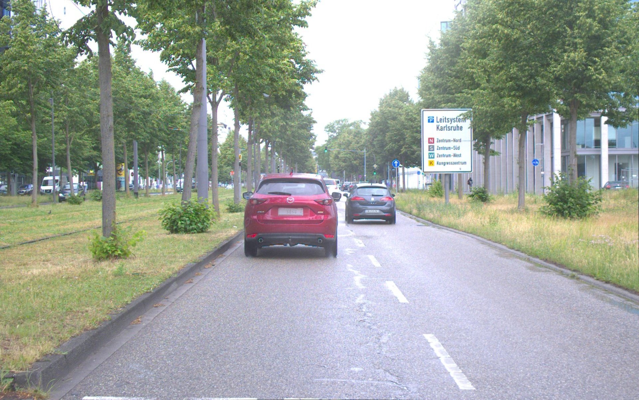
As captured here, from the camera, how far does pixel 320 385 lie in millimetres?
8512

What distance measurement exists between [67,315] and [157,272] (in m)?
5.21

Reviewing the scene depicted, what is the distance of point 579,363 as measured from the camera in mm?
9696

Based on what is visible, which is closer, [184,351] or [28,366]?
[28,366]

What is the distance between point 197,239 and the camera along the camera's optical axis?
80.2 feet

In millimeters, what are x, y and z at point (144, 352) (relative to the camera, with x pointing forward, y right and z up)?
(9949, -1511, -1358)

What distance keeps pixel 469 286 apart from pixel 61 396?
956 centimetres

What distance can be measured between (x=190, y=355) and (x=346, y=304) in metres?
4.80

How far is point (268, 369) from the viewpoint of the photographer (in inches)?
361

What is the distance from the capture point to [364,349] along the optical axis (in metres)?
10.3

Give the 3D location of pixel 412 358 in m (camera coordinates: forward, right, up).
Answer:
(9.92, 0.83, -1.40)

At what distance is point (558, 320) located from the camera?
41.8 ft

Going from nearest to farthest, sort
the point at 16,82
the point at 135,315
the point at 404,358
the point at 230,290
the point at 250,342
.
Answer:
the point at 404,358 < the point at 250,342 < the point at 135,315 < the point at 230,290 < the point at 16,82

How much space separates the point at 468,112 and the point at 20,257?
35.9 meters

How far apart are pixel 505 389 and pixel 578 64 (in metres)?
29.1

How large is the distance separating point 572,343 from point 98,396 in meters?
4.93

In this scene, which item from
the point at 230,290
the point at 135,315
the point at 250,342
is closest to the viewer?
the point at 250,342

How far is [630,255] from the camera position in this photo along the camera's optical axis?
1979cm

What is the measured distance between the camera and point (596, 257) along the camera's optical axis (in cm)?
1926

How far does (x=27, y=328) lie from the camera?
32.4 ft

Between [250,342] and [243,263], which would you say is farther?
[243,263]

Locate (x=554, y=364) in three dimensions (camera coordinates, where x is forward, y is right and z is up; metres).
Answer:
(9.76, 2.03, -1.43)
